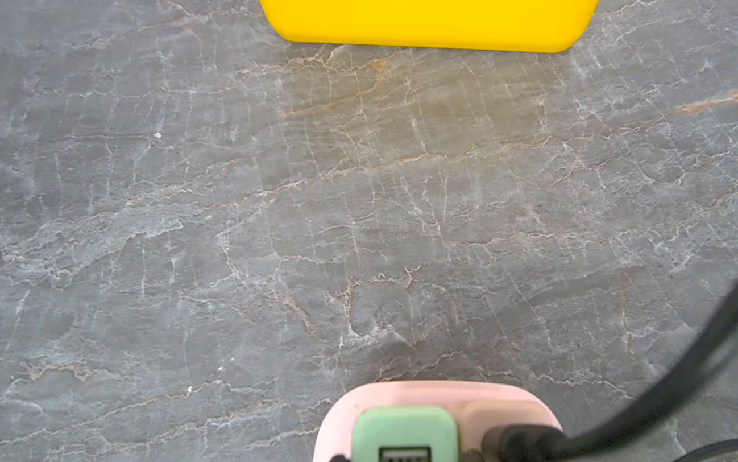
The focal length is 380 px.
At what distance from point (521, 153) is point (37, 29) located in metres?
0.33

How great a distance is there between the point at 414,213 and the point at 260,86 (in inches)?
4.97

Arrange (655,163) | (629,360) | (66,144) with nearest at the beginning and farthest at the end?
1. (629,360)
2. (655,163)
3. (66,144)

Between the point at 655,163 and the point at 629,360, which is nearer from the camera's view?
the point at 629,360

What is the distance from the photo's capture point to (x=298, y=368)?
0.590 feet

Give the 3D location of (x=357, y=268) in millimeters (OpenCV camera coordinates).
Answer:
(-5, 18, 197)

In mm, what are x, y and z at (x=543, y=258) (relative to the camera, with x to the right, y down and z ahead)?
(89, 13, 187)

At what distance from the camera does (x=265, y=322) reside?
0.626 feet

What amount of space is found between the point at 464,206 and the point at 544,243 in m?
0.04

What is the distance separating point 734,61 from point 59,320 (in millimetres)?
400

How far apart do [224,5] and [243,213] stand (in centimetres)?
15.3

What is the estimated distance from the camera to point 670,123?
0.21m

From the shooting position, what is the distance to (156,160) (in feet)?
0.78

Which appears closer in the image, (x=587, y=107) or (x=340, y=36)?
(x=587, y=107)

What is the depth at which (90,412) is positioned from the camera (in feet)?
0.60

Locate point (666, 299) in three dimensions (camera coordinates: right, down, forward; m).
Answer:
(0.144, 0.031, 0.172)

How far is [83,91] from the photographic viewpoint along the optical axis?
0.27 meters

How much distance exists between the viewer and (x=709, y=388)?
0.509 ft

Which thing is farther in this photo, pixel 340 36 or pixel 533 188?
pixel 340 36

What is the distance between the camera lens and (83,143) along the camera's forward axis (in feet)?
0.82

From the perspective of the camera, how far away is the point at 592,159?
0.21m

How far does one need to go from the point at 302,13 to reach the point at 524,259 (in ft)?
0.62

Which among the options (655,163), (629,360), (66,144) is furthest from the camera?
(66,144)
